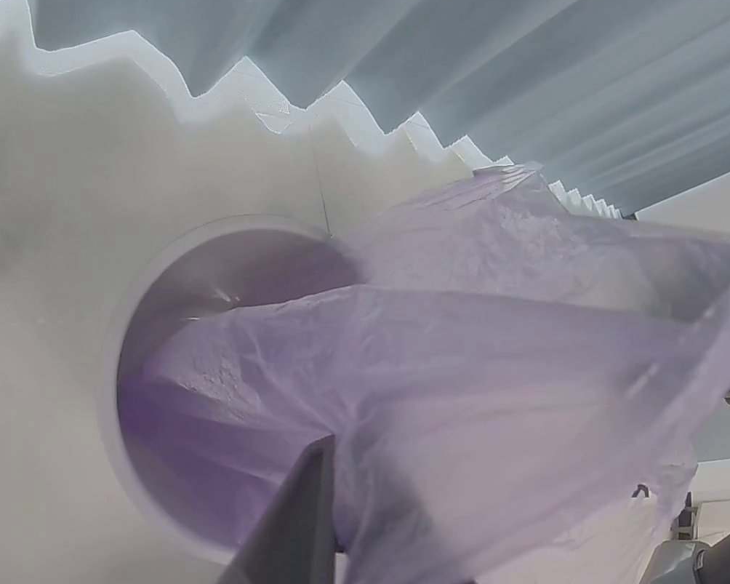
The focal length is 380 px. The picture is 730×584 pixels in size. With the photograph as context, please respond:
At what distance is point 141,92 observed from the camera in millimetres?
431

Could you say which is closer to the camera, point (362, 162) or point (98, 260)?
point (98, 260)

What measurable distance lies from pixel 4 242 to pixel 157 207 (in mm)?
189

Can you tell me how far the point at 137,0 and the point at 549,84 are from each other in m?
0.734

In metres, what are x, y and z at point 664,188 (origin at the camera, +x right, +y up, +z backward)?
(1.475, 0.461, -1.523)

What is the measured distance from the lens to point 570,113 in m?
0.793

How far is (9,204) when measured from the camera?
1.001 feet

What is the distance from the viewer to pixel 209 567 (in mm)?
370

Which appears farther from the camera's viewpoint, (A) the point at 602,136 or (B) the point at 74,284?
(A) the point at 602,136

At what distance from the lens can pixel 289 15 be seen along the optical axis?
0.447 m

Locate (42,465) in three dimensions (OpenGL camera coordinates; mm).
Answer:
(-320, -187, -286)

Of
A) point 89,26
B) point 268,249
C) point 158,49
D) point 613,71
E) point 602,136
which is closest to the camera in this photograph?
point 268,249

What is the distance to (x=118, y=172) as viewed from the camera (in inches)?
15.62

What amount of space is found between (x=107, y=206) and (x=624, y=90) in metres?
1.046

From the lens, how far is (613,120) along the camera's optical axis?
0.844m

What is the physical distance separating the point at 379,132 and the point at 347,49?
285mm

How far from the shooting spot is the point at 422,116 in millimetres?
815

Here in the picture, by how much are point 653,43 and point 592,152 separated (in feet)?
1.632

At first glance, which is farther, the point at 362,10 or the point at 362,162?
the point at 362,162

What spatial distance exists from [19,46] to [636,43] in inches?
42.21

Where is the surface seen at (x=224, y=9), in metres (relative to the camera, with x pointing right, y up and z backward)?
(-0.160, 0.324, -0.342)

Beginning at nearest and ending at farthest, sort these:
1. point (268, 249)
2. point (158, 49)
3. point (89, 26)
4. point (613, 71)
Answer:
point (268, 249), point (89, 26), point (158, 49), point (613, 71)

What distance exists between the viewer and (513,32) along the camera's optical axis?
471 mm
